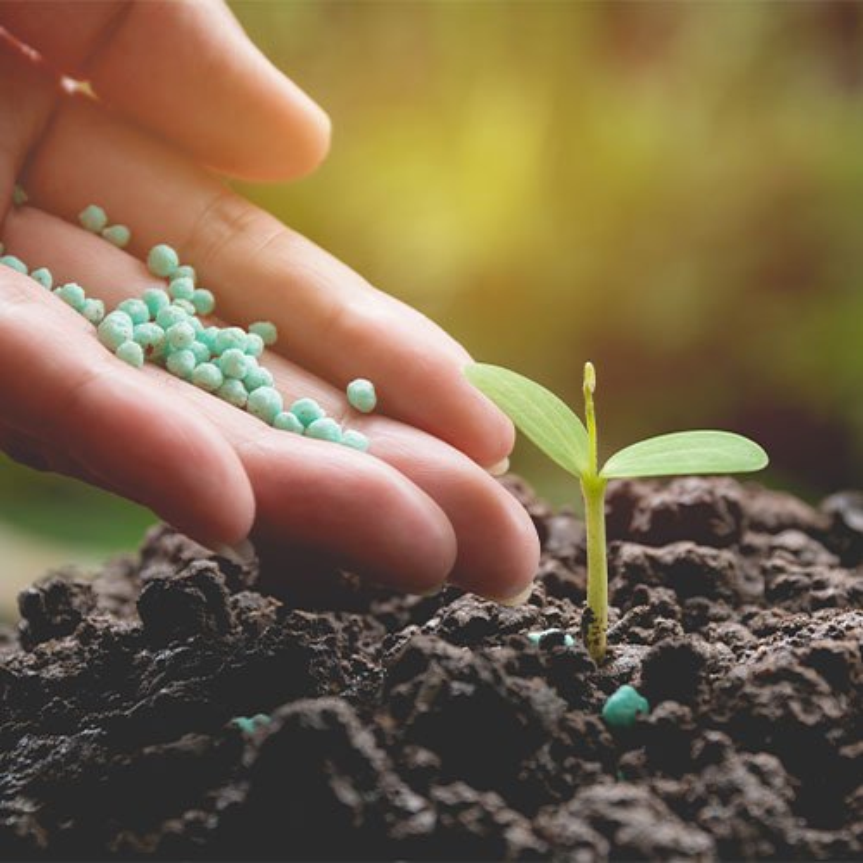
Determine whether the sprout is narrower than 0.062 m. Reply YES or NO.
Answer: YES
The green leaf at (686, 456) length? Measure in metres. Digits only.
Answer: 0.021
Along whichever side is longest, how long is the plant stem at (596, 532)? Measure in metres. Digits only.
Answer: 0.040
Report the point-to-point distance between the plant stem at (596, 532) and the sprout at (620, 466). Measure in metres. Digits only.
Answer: 0.009
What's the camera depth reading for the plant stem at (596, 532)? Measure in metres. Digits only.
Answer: 0.245
